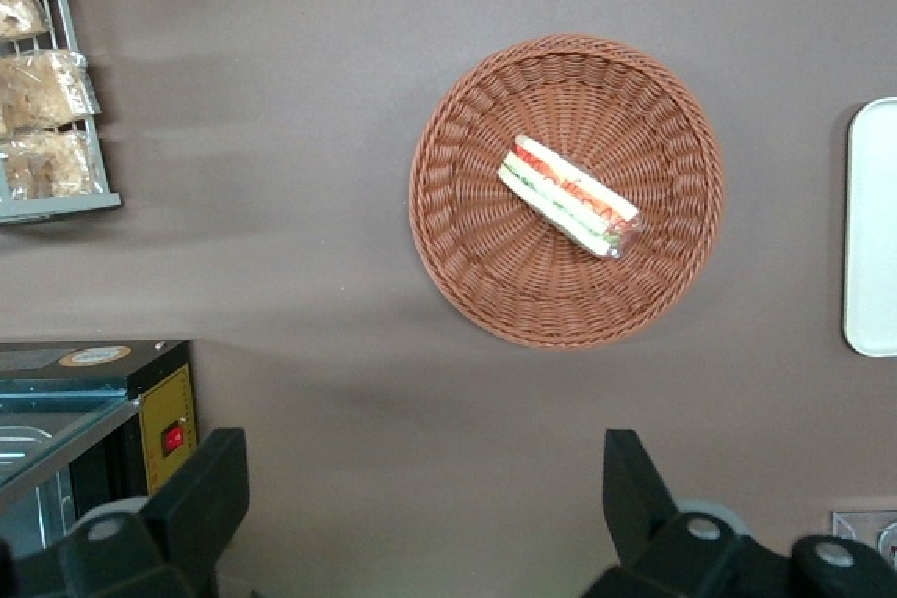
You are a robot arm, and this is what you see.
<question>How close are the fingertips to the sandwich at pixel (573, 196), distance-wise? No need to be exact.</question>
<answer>0.39 m</answer>
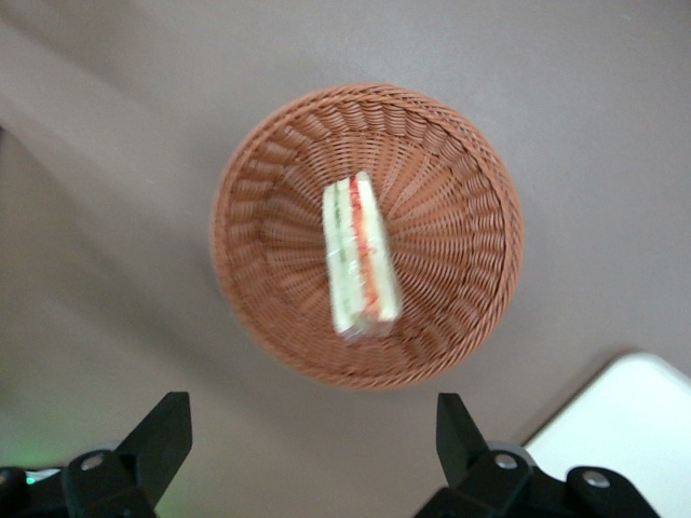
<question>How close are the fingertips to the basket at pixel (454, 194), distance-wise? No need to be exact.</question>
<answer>0.30 m</answer>
